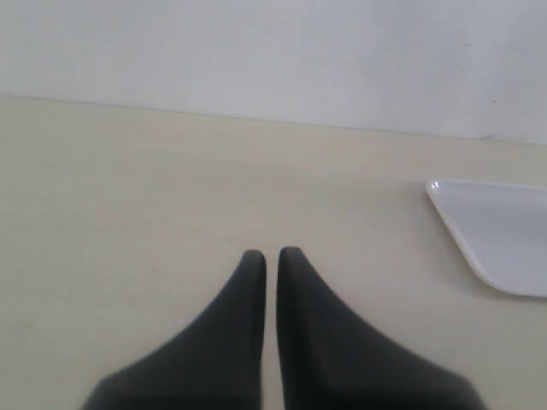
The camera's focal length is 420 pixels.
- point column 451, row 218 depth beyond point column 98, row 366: 7.3in
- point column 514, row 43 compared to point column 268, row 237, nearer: point column 268, row 237
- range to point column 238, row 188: 19.7in
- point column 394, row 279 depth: 15.4in
